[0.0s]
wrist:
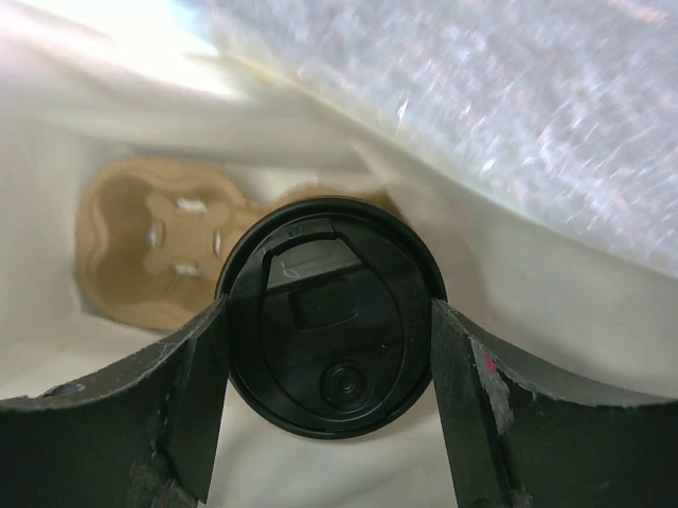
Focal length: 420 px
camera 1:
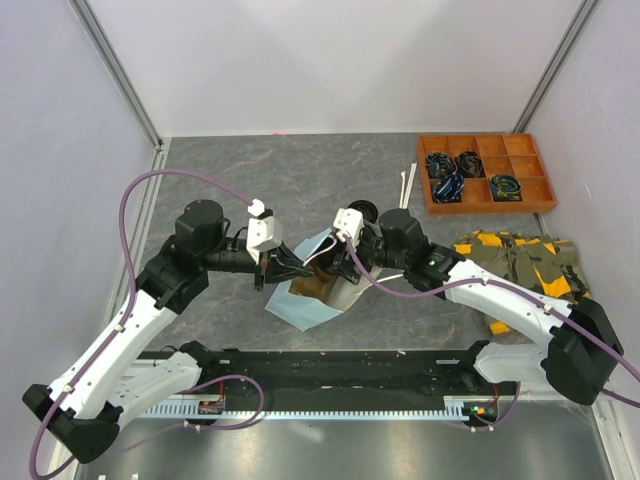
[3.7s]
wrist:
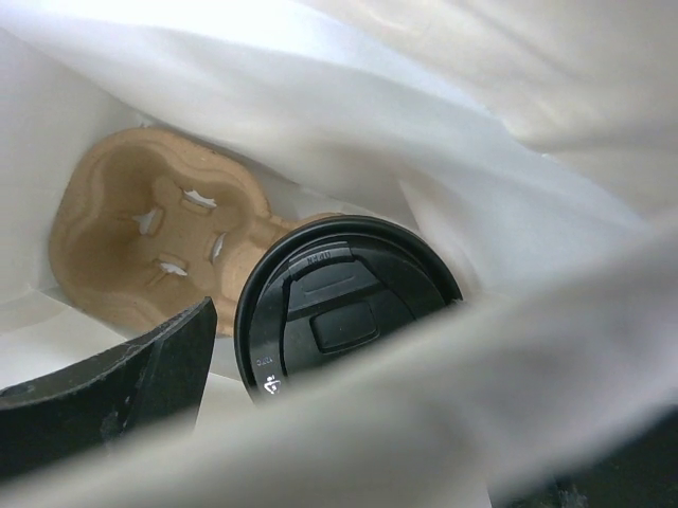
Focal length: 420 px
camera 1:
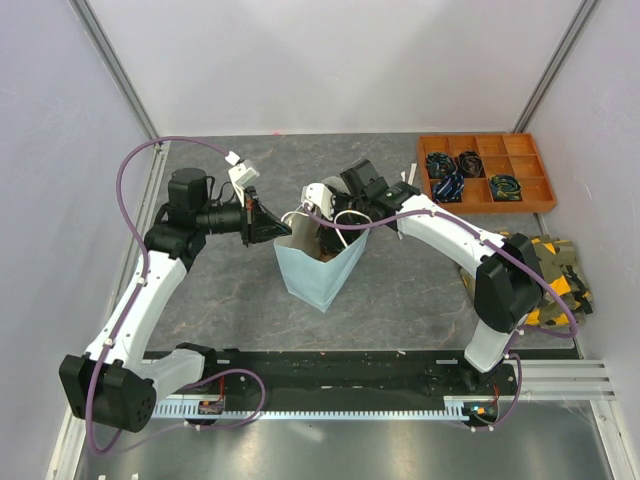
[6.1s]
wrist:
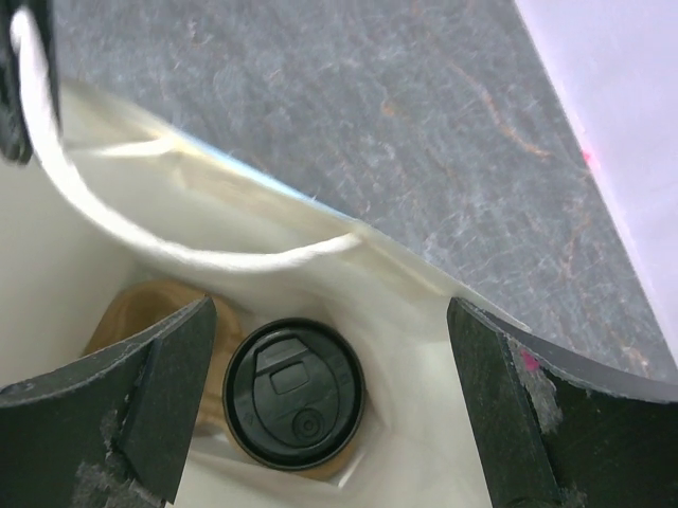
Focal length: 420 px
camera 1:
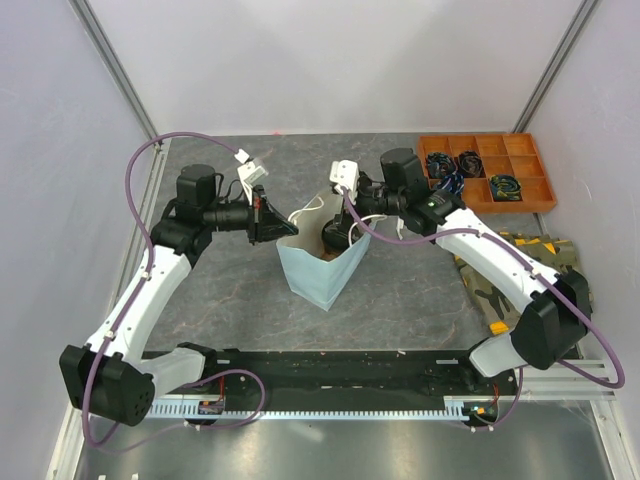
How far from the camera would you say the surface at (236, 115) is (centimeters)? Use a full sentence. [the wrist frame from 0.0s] The surface at (236, 115) lies at roughly 35.4 centimetres from the camera.
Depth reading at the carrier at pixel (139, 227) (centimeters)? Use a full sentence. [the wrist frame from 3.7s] Seen from the camera, the carrier at pixel (139, 227) lies at a depth of 24.6 centimetres.
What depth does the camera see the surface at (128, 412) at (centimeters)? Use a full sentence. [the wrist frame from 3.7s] Looking through the camera, the surface at (128, 412) is about 8.7 centimetres away.
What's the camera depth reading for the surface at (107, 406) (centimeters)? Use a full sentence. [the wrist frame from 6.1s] The distance from the camera to the surface at (107, 406) is 8.0 centimetres.
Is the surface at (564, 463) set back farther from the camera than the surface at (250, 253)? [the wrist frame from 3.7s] no
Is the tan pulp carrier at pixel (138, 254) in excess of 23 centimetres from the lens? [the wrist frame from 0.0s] yes
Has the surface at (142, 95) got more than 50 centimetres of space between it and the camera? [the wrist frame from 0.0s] no
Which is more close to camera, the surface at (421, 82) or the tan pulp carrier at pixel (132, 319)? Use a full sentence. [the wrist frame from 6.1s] Of the surface at (421, 82) and the tan pulp carrier at pixel (132, 319), the camera is closer to the tan pulp carrier at pixel (132, 319).
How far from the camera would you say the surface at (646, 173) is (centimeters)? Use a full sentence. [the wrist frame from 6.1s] The distance between the camera and the surface at (646, 173) comes out to 49.4 centimetres.
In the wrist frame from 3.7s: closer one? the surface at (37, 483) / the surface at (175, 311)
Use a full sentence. Out of the surface at (37, 483) and the surface at (175, 311), closest to the camera is the surface at (37, 483).
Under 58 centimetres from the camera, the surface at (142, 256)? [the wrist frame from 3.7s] yes
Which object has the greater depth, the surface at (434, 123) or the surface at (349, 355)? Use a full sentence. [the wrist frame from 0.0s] Of the surface at (434, 123) and the surface at (349, 355), the one sitting further away is the surface at (434, 123).
